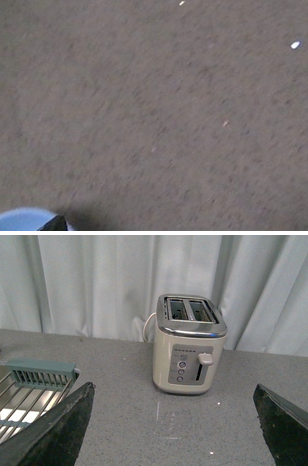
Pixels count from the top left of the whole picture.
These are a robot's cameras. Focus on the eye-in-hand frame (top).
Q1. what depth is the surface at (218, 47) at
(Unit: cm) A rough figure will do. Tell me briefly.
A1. The surface at (218, 47) is at a depth of 40 cm.

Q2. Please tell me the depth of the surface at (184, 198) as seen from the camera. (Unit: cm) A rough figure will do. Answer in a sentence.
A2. The z-distance from the camera to the surface at (184, 198) is 35 cm.

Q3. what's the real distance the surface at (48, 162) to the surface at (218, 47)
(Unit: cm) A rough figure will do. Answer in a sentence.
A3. The vector from the surface at (48, 162) to the surface at (218, 47) has a length of 18 cm.

